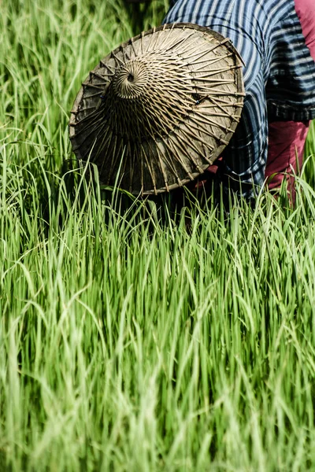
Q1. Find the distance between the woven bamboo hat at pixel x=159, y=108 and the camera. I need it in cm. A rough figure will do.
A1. approximately 259 centimetres

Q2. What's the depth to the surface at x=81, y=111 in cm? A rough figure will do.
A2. approximately 280 centimetres

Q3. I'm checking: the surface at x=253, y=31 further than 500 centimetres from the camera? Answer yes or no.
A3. no

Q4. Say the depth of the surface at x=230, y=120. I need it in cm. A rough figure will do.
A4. approximately 264 centimetres

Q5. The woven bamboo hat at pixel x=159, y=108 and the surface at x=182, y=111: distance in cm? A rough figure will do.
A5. approximately 6 centimetres

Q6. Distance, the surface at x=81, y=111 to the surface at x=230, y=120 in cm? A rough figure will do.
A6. approximately 43 centimetres

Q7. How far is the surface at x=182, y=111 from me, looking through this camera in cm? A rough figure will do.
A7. approximately 261 centimetres

